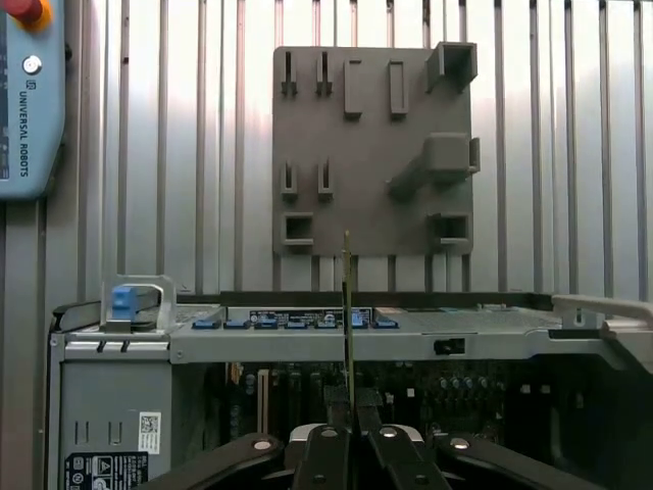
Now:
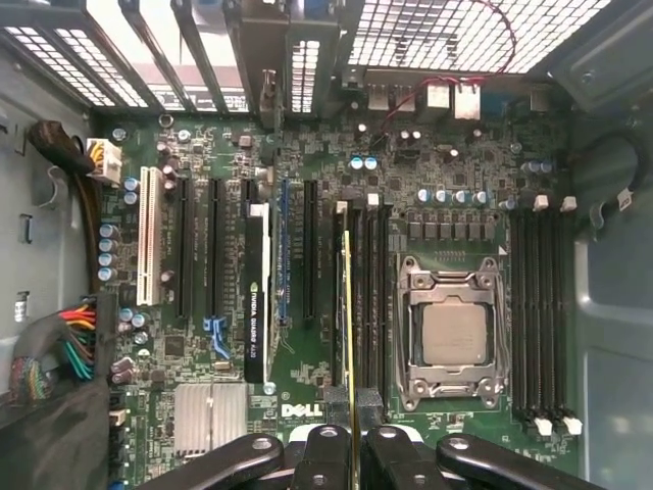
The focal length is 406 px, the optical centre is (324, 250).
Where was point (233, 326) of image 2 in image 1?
hidden
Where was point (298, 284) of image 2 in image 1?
hidden
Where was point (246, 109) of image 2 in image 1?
hidden
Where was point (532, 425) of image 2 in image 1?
out of view
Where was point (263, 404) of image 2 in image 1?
out of view
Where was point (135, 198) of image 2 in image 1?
[253, 390]
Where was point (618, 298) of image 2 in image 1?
[576, 462]
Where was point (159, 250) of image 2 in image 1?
[268, 423]
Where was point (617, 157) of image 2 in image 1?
[576, 369]
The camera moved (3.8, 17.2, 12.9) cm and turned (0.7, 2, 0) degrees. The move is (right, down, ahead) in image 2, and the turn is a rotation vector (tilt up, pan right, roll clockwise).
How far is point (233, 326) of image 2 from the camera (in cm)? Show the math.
Same point in image 1: hidden, so can't triangulate
Depth by eye ≈ 26.2 cm
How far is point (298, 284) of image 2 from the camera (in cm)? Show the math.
Same point in image 1: hidden, so can't triangulate
Depth by eye ≈ 26.8 cm
